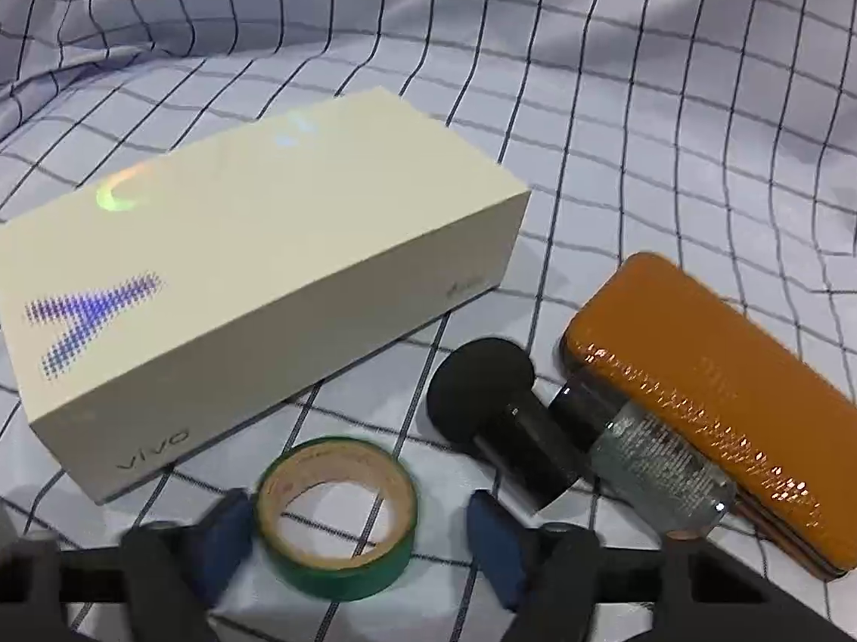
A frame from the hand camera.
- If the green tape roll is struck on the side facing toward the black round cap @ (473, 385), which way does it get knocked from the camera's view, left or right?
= left
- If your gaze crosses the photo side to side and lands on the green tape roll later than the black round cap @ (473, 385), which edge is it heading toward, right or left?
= left
